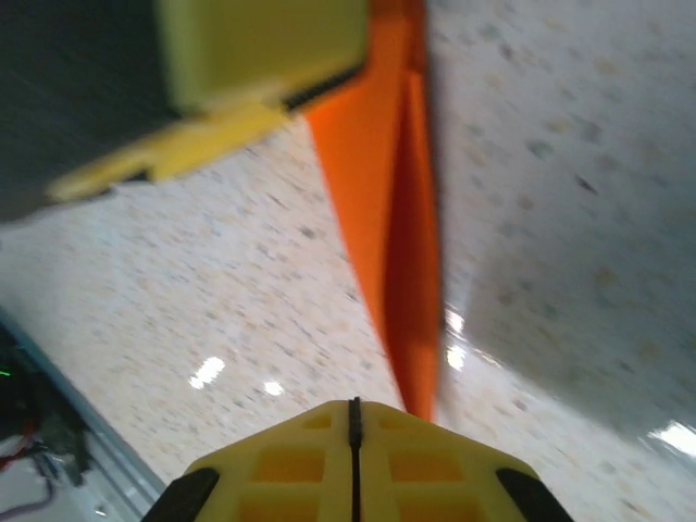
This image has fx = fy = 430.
Relative to the point at (156, 225), how far back does the point at (136, 498) sit, in cm? Just the number.
10
Relative to the point at (533, 106), how far back does the point at (400, 373) sit, in cm? Just the number.
3
Relative to the point at (604, 54), how far back does the point at (317, 225) sit, in cm? Just the number.
5
Distance between the point at (604, 54) and the point at (136, 498) please
In cm, please. Just the number.
35
How far away from the viewer does the point at (116, 414) sit, in cm? Just the number.
27
If you stretched a string from the point at (116, 414) straight to the point at (533, 106), how long would it be, in cm? Just the number.
30
